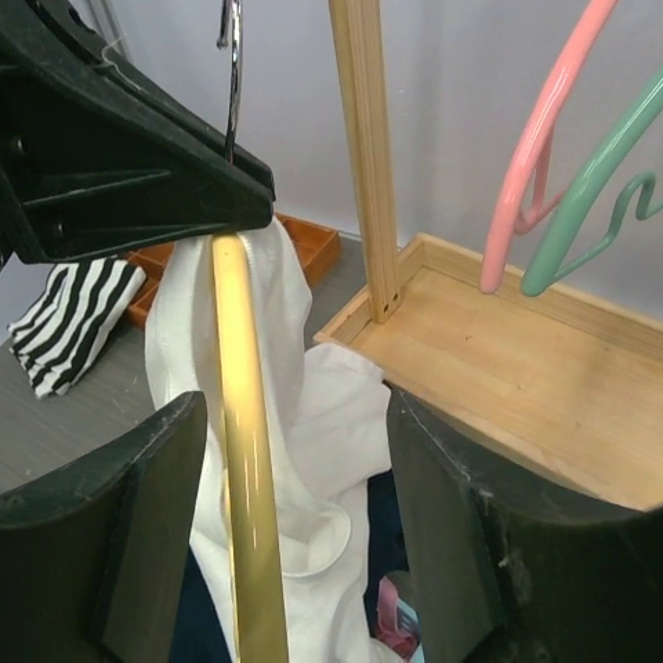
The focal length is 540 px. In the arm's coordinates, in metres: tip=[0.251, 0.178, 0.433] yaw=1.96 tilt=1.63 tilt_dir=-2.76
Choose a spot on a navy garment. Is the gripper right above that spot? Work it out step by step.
Navy garment: pixel (198, 641)
Going straight down, the gripper lands at: (352, 625)
Gap right in the picture ≈ -0.100 m
Gap up in the picture ≈ 0.006 m, ignoring height (the point only appears below the landing spot because of the viewpoint)
Picture right, in the arm's axes = (cos(yaw), sin(yaw)) = (cos(1.96), sin(1.96)) = (-0.379, 0.925)
Picture up, in the arm's axes = (-sin(yaw), cos(yaw)) = (-0.925, -0.379)
Move = gap right * picture right + gap up * picture up = -0.100 * (-0.379, 0.925) + 0.006 * (-0.925, -0.379) = (0.032, -0.095) m
Target = tip + move = (0.251, 0.178) + (0.032, -0.095) = (0.283, 0.083) m
Length of the move = sqrt(0.032^2 + (-0.095)^2) = 0.100 m
Lined up (within 0.02 m)? 0.100 >= 0.02, so no
